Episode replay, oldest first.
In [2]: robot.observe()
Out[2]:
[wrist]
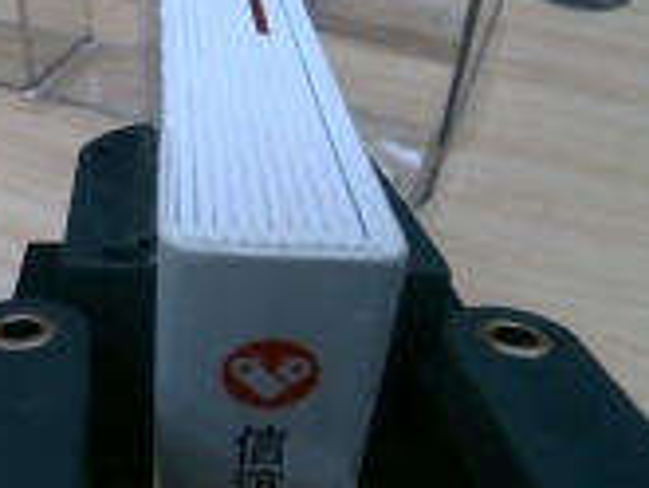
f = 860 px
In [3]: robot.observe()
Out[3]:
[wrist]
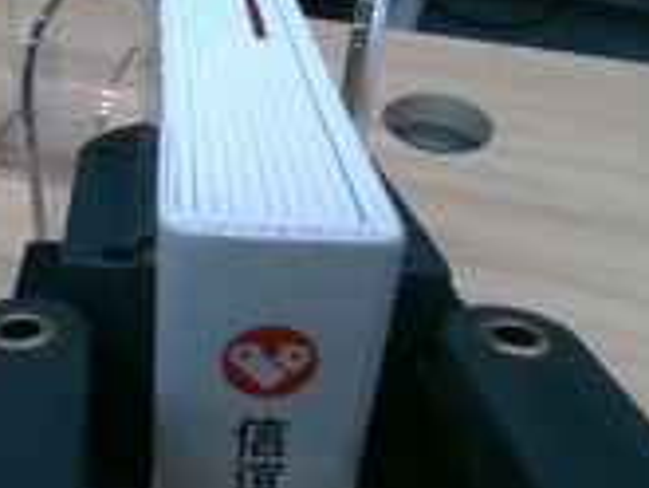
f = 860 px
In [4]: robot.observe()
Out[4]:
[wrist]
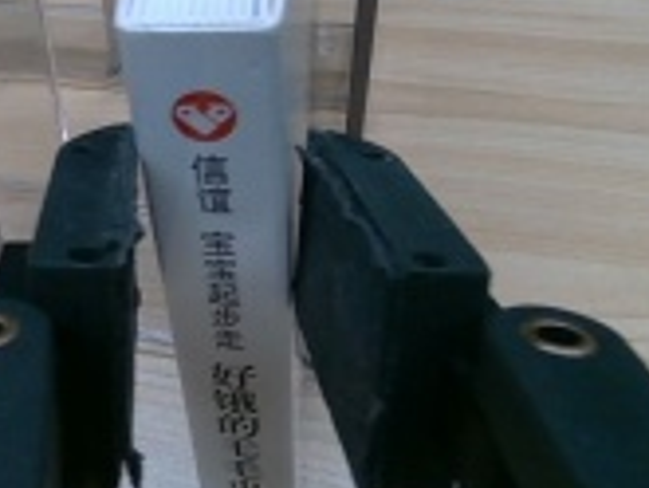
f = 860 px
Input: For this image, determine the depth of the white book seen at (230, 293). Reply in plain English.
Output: Roughly 9.8 cm.
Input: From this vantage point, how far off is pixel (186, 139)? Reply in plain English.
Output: Roughly 8.4 cm.
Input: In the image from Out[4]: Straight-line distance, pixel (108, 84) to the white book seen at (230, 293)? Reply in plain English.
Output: About 19.9 cm apart.
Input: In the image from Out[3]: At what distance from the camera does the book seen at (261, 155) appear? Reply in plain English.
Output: Close to 7.4 cm.
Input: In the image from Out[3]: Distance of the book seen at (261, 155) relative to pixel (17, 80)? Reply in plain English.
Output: Roughly 31.1 cm.
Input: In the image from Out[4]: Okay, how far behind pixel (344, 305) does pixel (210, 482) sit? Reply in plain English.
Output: by 5.3 cm
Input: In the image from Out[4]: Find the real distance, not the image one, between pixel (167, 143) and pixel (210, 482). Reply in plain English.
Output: About 7.5 cm apart.
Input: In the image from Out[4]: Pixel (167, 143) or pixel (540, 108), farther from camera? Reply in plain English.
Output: Farther: pixel (540, 108)
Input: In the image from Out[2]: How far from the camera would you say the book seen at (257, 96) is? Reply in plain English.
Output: The depth is 8.4 cm.
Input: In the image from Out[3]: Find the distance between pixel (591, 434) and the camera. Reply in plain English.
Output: 6.7 cm from the camera.
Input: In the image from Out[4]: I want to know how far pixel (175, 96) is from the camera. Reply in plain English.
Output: Roughly 8.0 cm.
